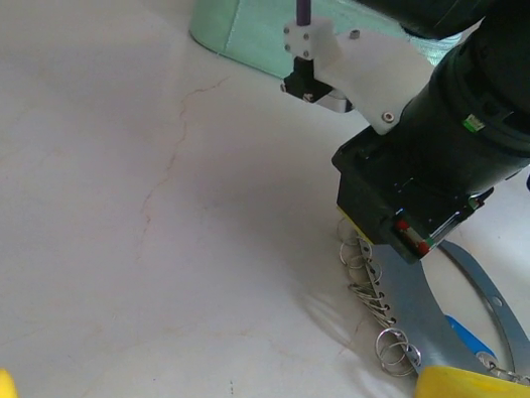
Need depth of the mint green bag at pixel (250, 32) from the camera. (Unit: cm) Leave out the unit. 37.7
